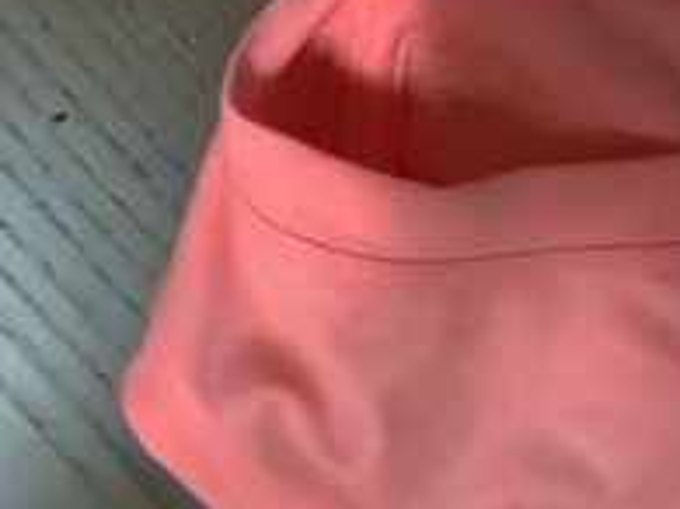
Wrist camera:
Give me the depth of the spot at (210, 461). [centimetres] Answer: That's 20.7 centimetres.
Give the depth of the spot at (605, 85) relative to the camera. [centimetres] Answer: It's about 19.3 centimetres away.
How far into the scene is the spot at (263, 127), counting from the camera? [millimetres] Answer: About 188 millimetres from the camera.
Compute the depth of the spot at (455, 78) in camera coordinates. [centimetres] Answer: Depth: 19.5 centimetres.
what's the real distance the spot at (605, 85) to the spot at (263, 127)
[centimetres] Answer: I get 5.8 centimetres.
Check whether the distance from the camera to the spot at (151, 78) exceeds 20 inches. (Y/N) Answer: N.
